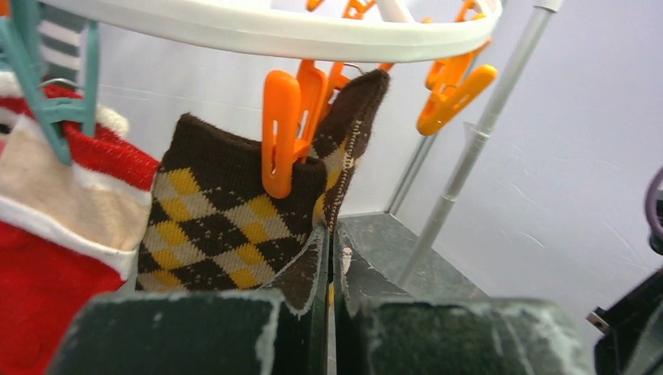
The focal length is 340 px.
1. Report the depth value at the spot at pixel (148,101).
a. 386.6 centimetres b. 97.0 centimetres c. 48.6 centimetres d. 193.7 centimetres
c
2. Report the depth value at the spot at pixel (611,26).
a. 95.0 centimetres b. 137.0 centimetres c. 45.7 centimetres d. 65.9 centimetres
d
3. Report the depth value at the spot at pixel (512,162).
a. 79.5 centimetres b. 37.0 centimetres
a
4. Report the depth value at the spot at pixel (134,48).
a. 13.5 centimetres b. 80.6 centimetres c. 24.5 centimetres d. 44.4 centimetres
d
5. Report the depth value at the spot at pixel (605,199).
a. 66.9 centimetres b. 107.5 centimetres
a
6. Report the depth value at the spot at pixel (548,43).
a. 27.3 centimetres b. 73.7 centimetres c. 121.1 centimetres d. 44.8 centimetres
b
